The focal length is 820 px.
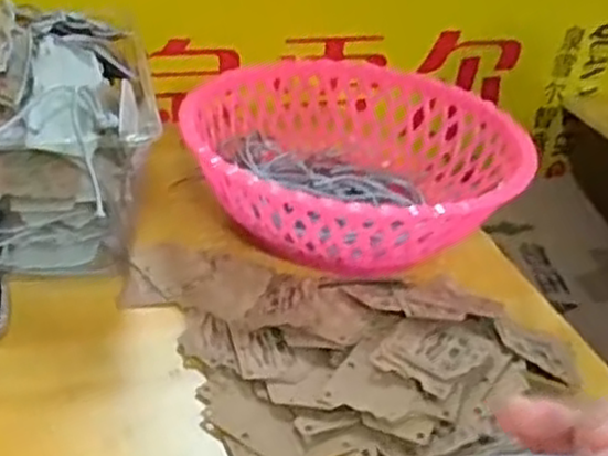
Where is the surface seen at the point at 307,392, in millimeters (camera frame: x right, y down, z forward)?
(1, 116, 583)

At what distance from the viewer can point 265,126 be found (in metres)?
0.883

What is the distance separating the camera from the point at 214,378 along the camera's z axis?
1.971 ft

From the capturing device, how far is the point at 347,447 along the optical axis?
55.7 cm

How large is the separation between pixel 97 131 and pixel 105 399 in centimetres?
20.1

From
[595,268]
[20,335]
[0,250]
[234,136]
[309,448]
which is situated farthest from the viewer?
[595,268]

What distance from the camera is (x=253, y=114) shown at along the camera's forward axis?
874 mm

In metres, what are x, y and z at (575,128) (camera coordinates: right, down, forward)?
(0.366, -0.136, 1.206)

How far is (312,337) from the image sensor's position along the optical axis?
625 millimetres

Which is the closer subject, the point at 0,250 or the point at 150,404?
the point at 150,404

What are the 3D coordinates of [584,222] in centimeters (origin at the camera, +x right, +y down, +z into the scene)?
(35.6, -0.6, 113.4)

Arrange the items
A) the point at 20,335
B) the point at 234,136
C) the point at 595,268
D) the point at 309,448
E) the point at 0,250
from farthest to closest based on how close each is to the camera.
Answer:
1. the point at 595,268
2. the point at 234,136
3. the point at 0,250
4. the point at 20,335
5. the point at 309,448

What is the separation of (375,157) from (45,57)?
398mm

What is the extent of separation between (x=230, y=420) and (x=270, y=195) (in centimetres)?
18.5

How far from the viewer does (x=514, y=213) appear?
1.146 m

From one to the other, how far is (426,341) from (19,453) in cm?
30.0

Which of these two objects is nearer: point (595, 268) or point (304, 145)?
point (304, 145)

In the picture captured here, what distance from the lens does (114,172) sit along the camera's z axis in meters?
0.647

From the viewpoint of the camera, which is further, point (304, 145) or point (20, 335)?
point (304, 145)

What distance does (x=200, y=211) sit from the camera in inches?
31.14

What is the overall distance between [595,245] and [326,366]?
607 millimetres

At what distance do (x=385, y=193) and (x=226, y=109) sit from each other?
18.4cm

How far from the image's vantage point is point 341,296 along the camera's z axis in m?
0.673
